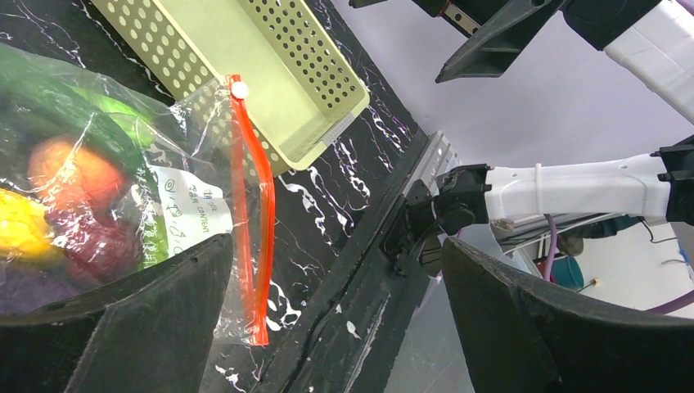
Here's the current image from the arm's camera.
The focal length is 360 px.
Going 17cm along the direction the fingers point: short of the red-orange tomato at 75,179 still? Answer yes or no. No
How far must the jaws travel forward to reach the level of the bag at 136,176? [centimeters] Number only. 9.5
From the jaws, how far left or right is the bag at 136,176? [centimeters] left by 14.6
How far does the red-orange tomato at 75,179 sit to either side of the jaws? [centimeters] left by 18.0
